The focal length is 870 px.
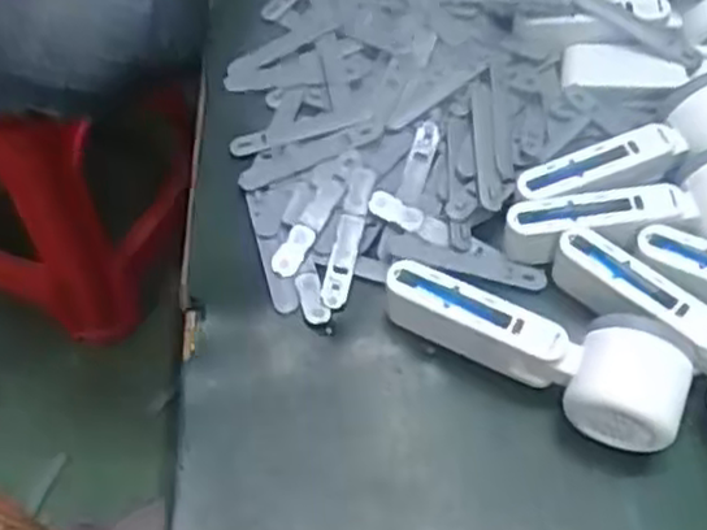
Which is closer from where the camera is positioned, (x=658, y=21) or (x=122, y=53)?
(x=658, y=21)

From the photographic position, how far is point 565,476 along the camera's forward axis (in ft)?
1.51

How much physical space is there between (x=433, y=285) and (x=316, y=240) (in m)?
0.08

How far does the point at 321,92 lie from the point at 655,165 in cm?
21.8

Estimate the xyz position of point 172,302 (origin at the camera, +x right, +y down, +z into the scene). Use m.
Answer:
(-0.256, 0.052, 1.232)

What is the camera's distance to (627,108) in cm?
56.5

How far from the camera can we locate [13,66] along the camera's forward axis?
638 mm

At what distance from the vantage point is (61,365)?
131.6cm

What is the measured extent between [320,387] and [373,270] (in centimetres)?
7.9

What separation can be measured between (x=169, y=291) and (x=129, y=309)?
8.0 cm

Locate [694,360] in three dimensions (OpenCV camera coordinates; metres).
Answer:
(0.181, 0.051, 0.458)

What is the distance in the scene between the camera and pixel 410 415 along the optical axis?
1.569 ft

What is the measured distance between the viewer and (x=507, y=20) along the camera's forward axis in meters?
0.60

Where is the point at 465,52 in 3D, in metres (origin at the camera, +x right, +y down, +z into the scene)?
(0.076, -0.144, 0.588)

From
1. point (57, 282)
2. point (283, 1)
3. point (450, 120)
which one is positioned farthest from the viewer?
point (57, 282)

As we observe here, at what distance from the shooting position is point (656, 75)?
1.880ft

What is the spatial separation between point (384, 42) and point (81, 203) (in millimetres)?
677

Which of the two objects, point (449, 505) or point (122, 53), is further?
point (122, 53)

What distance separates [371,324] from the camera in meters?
0.50

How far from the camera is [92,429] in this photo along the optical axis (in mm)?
1324

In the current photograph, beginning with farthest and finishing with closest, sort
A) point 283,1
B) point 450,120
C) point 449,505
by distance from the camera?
point 283,1 > point 450,120 > point 449,505

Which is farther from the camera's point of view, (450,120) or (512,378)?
(450,120)

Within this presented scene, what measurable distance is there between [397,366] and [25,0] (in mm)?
404
